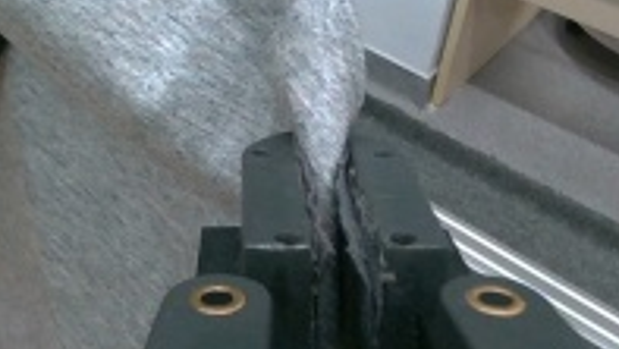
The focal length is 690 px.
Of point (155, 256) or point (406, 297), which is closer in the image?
point (406, 297)

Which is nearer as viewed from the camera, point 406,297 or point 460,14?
point 406,297

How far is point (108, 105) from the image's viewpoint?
12.8cm

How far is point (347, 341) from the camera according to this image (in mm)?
91

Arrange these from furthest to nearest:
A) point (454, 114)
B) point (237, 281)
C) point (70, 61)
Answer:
point (454, 114) → point (70, 61) → point (237, 281)

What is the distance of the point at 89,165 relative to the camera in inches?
6.19

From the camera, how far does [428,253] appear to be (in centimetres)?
7.9

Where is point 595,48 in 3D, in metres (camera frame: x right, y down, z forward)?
(0.728, -0.324, 1.792)

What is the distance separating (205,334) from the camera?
0.064m

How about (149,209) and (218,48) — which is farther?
(149,209)

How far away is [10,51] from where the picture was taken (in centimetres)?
15.7

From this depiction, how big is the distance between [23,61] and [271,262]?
0.106 meters

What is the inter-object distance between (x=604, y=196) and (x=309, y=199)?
144.0cm

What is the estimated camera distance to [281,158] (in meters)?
0.098

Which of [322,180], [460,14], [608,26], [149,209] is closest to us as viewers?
[322,180]

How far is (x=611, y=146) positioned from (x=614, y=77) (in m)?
0.272

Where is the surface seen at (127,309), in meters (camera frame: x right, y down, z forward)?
(-0.044, 0.033, 0.164)

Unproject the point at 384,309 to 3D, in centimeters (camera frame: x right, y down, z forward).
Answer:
(0.8, 1.5, 7.8)

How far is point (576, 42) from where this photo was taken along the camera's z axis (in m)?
1.810

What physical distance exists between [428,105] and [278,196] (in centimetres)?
151.0

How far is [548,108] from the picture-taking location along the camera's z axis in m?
1.601

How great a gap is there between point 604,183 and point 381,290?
1479 mm
